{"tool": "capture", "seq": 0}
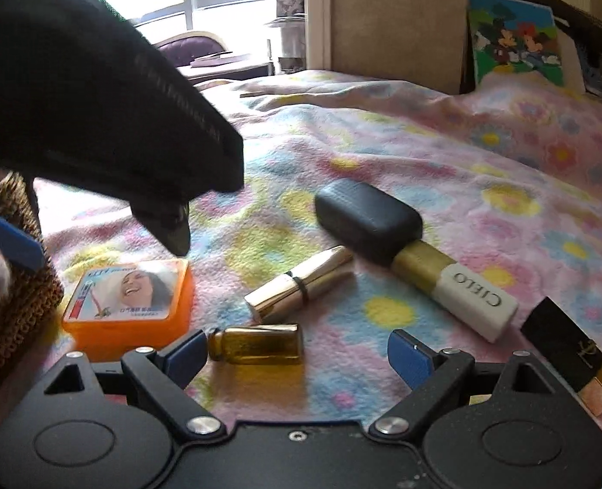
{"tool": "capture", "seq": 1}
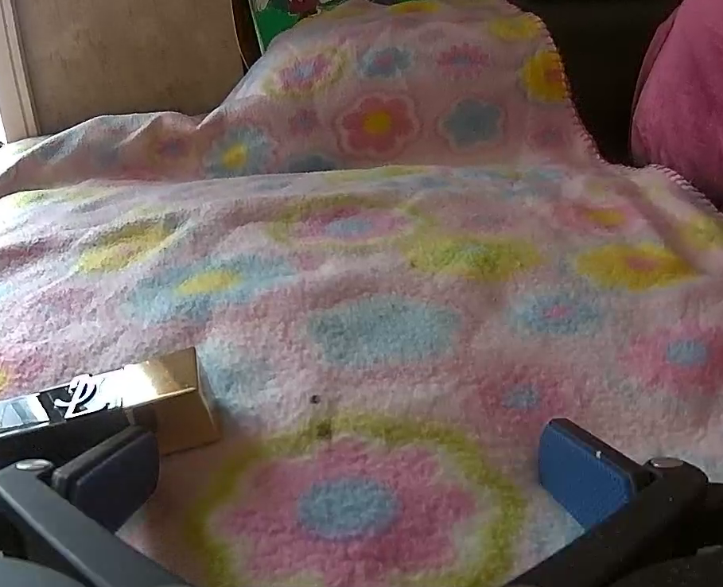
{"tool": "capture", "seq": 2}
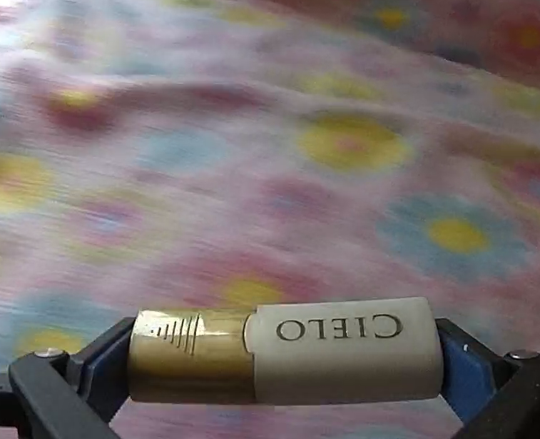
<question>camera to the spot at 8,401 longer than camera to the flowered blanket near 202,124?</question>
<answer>Nope</answer>
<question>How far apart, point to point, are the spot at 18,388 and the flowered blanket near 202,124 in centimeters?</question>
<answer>23 cm</answer>
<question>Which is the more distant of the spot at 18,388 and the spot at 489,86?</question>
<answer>The spot at 489,86</answer>
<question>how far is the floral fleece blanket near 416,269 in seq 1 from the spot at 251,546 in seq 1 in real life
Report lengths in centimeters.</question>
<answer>14 cm</answer>
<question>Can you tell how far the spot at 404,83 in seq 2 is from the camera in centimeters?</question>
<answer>34 cm</answer>
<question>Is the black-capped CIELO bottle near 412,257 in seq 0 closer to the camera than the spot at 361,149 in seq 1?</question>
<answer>Yep</answer>
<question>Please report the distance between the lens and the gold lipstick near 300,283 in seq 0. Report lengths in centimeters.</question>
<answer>19 cm</answer>
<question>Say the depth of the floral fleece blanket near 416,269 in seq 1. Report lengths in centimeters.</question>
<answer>23 cm</answer>
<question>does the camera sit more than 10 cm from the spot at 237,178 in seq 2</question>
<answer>Yep</answer>
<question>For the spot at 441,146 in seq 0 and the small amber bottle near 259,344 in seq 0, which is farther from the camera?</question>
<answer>The spot at 441,146 in seq 0</answer>
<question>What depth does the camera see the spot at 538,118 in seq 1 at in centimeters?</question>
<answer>47 cm</answer>
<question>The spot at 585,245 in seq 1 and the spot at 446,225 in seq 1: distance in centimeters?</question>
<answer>7 cm</answer>
